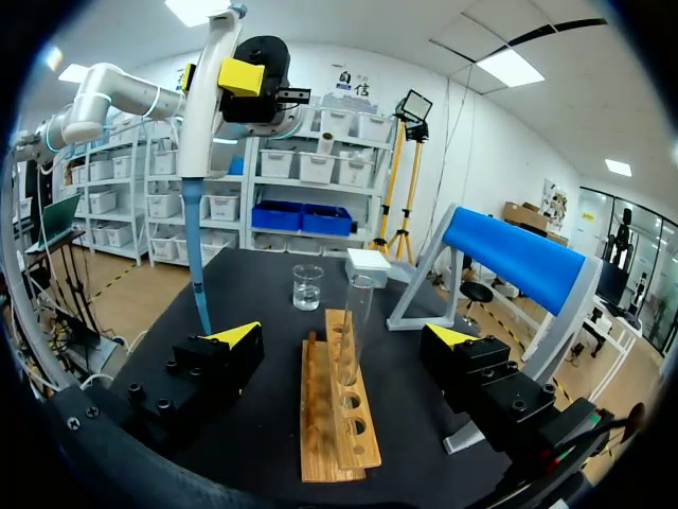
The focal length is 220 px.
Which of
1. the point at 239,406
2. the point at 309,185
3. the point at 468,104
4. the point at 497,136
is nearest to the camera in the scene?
the point at 239,406

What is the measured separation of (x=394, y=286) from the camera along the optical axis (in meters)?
0.622

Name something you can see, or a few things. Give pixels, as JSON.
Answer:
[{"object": "test tube", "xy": [359, 308]}]

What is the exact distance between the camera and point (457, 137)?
2293mm

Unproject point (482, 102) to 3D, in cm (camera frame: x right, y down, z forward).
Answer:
(192.1, -202.4, 215.5)

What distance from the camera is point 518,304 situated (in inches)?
84.37

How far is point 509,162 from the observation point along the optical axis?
248.7cm

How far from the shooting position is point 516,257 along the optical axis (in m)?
0.213

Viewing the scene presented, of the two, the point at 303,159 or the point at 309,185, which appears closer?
the point at 303,159

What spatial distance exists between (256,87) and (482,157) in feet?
10.488

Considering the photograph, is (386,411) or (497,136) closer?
(386,411)

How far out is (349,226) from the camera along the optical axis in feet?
6.215

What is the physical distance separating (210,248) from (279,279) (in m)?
1.579

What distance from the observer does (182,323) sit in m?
0.328

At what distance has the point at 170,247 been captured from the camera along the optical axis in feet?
5.584

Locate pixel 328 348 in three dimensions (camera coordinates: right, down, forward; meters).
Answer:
(-0.018, 0.122, 0.255)

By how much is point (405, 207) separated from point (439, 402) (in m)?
2.380

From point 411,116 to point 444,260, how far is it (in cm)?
192.3
